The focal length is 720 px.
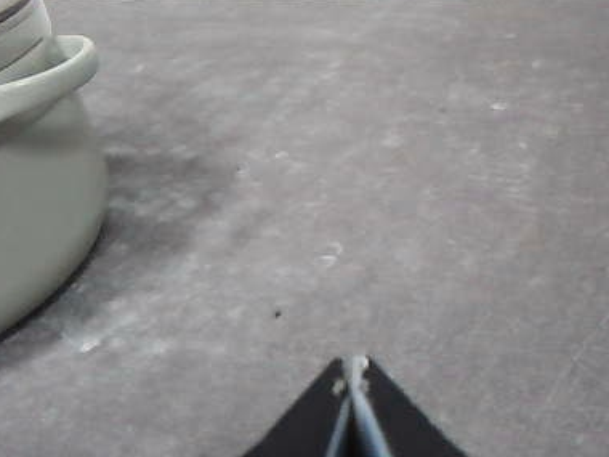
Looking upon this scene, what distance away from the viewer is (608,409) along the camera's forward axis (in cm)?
26.4

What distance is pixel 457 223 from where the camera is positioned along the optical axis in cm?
38.4

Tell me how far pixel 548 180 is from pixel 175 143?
25.7cm

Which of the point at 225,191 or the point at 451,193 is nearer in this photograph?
the point at 451,193

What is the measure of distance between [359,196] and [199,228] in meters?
0.094

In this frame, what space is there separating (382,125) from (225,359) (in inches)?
9.35

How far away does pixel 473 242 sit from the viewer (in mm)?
366

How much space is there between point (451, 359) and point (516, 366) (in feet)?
0.088

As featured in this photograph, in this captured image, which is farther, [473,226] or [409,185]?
[409,185]

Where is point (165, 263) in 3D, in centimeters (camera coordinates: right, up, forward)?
(-7.3, -1.9, 38.9)

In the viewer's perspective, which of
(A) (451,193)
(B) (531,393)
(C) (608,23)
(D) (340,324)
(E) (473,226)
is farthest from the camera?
(C) (608,23)

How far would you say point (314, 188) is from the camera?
1.436 feet

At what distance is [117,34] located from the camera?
0.757 metres

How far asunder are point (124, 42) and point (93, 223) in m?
0.406

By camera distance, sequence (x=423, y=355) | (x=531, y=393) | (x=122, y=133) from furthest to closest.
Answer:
(x=122, y=133), (x=423, y=355), (x=531, y=393)

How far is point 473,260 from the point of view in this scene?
354 millimetres

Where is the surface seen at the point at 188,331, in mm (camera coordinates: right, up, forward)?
(-54, -48, 340)

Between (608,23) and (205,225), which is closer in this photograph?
(205,225)

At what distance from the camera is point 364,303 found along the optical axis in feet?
1.110

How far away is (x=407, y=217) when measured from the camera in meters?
0.395

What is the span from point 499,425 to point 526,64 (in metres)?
0.367

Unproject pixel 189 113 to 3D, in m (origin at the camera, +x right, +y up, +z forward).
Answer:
(-0.087, 0.088, 0.562)

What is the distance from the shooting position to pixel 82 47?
314mm
